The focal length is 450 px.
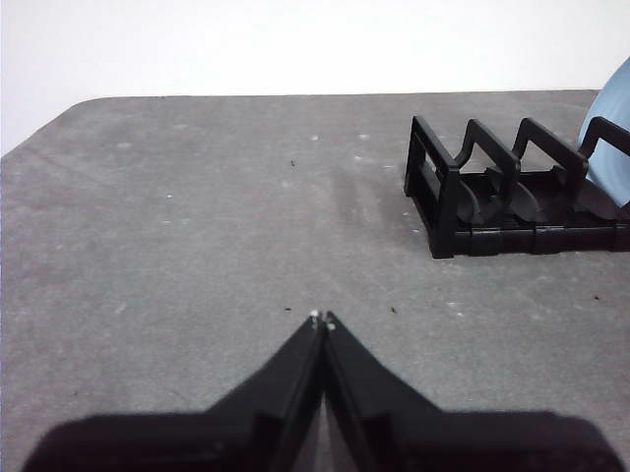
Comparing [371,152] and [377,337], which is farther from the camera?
[371,152]

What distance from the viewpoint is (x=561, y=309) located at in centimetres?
31.1

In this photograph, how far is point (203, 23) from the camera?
2.277 ft

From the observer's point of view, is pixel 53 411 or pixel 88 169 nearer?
pixel 53 411

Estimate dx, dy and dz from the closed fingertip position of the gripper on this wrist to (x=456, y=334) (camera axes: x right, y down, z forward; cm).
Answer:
(8.7, 3.7, 15.8)

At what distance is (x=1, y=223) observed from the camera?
1.311 feet

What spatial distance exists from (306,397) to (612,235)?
0.361m

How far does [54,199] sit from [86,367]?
0.786 ft

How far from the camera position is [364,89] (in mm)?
767

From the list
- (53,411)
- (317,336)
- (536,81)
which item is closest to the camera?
(317,336)

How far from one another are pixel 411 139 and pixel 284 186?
5.41 inches

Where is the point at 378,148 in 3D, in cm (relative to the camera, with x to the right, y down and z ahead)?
(7.0, -10.9, 55.5)

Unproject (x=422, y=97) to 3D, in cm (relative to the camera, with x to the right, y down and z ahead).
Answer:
(16.6, -23.1, 74.3)

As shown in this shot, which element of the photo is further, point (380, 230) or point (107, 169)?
point (107, 169)

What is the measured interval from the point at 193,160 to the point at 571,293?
0.404 meters

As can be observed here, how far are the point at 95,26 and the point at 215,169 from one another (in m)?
0.381

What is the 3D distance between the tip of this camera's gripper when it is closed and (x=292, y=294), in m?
0.191

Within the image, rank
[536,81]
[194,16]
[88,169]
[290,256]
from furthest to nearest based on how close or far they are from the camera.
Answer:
[536,81] → [194,16] → [88,169] → [290,256]

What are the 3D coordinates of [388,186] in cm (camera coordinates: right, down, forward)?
(6.9, -5.3, 47.1)

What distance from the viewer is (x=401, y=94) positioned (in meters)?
0.755

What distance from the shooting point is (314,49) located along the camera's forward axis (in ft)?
2.383

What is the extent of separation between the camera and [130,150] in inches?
21.34

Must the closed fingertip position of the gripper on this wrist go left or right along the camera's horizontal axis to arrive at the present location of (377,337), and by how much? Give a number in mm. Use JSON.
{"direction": "right", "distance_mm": 35}

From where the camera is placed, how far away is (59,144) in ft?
1.837

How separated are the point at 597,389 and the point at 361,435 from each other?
24.1 cm

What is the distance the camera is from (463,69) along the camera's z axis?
76.1cm

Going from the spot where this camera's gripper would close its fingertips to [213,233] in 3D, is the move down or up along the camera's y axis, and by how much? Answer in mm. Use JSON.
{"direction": "up", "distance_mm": 30}
